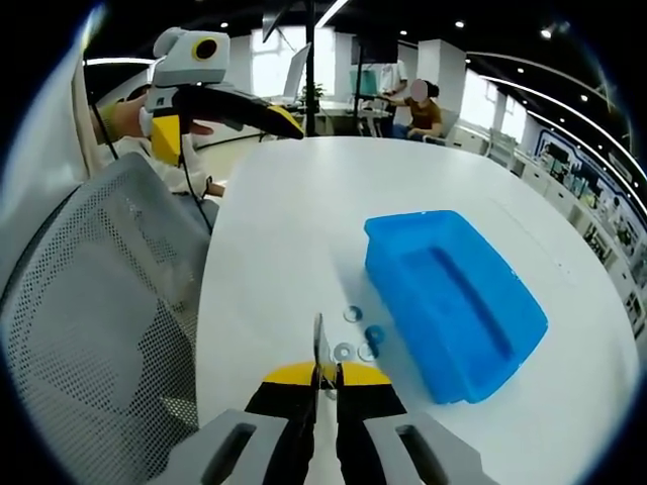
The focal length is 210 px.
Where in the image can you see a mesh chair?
(101, 303)

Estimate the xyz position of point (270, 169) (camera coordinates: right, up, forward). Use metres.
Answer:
(-0.116, 0.186, 0.404)

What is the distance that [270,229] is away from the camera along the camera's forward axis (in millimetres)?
257

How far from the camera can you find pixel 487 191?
0.41m

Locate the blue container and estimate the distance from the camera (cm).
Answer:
(456,303), 18.1 cm

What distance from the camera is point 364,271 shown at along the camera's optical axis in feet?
0.70

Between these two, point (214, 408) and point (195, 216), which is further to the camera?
point (195, 216)

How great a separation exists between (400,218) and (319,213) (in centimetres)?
12.6

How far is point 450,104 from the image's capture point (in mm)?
2643

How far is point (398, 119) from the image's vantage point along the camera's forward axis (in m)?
1.73

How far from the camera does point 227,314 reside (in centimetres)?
17.1

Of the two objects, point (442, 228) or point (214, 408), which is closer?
point (214, 408)

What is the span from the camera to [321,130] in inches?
94.82

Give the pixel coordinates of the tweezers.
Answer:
(317, 350)

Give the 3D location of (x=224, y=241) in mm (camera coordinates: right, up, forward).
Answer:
(-124, 21, 240)

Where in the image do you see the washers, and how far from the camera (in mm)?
(345, 352), 153 mm

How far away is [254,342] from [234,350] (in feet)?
0.06

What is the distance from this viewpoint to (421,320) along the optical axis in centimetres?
13.0

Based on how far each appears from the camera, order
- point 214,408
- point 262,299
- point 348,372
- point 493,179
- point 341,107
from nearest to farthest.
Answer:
point 348,372 < point 214,408 < point 262,299 < point 493,179 < point 341,107

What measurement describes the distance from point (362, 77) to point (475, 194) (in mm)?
1641

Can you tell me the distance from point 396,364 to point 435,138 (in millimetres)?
2148
